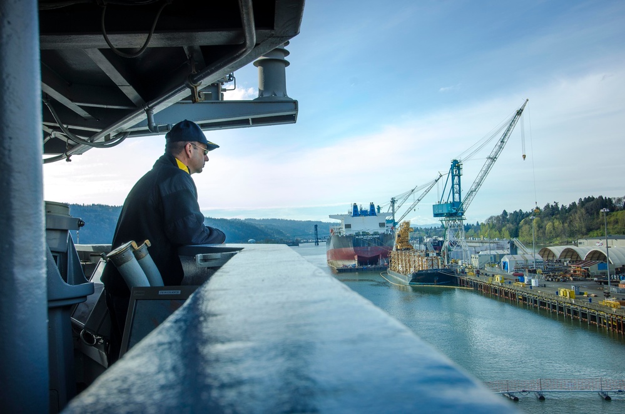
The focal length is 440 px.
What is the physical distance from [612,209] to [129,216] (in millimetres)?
65556

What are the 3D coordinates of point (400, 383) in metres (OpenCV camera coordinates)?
(0.08, 0.16, 0.40)

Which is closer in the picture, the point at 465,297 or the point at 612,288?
the point at 612,288

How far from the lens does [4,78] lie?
0.83m

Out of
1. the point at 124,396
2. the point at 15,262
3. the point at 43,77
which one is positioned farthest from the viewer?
the point at 43,77

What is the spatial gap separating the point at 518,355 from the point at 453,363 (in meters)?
19.1

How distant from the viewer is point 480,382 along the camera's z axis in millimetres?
376

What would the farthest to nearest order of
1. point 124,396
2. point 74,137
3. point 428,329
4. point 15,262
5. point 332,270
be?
1. point 332,270
2. point 428,329
3. point 74,137
4. point 15,262
5. point 124,396

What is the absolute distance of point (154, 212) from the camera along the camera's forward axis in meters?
2.40

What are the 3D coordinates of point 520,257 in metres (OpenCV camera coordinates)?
(18.33, 4.44, 38.78)

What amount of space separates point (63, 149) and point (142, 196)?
157 inches

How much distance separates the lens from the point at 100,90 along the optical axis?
13.1ft

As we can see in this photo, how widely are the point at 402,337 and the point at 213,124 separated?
16.3ft

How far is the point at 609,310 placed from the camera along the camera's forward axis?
19297 mm

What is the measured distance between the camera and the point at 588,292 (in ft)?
80.7

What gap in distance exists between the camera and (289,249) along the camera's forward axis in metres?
2.23

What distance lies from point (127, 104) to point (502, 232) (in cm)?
8029

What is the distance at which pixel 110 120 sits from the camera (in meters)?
4.42

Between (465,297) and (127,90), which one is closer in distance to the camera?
(127,90)

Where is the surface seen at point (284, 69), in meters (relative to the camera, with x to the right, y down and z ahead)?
(-0.32, -1.55, 4.95)

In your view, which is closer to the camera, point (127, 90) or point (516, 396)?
point (127, 90)

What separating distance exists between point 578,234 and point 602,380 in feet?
161

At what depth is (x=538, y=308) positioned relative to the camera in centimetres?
2477
